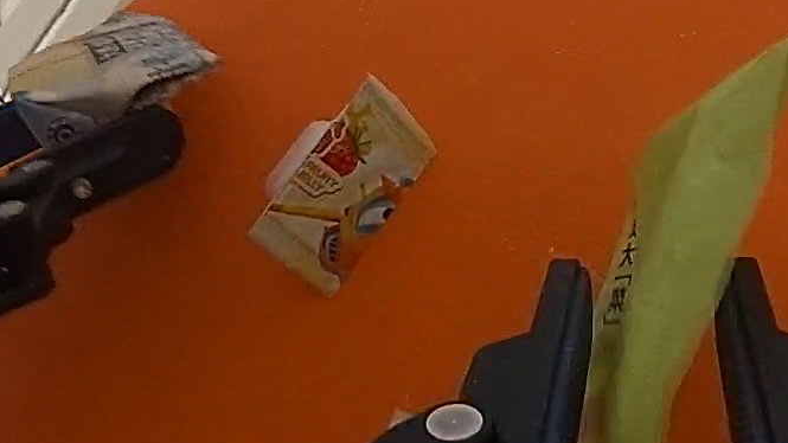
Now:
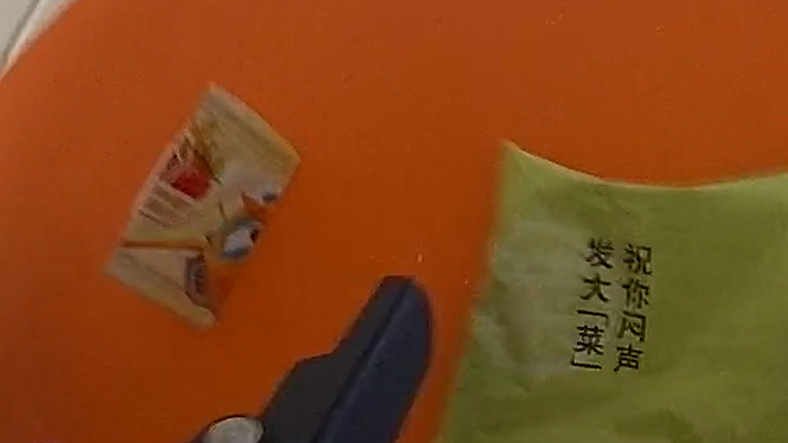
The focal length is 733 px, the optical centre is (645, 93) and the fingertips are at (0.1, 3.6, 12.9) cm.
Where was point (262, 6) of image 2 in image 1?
out of view
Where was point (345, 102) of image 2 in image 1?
[486, 102]
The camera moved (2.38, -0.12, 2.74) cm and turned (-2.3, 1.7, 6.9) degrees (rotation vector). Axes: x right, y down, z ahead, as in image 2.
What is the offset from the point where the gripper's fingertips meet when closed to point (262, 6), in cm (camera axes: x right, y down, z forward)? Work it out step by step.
In image 1: out of view, so can't triangulate
Estimated depth ≈ 20.1 cm
Right of the camera ≈ -11.7 cm
Down from the camera ≈ -2.7 cm
From the fingertips = (right, down, depth) - fingertips = (-11.7, -2.7, 20.1) - (0.1, 3.6, 12.9) = (-11.8, -6.3, 7.2) cm
Would closing now pinch that exact spot? no
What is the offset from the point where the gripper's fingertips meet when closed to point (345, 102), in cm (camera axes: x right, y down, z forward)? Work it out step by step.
In image 1: (486, 102)
Lens distortion: too large to triangulate
Estimated depth ≈ 17.3 cm
Right of the camera ≈ -7.5 cm
Down from the camera ≈ 0.2 cm
From the fingertips = (right, down, depth) - fingertips = (-7.5, 0.2, 17.3) - (0.1, 3.6, 12.9) = (-7.6, -3.4, 4.4) cm
Would closing now pinch that exact spot? no
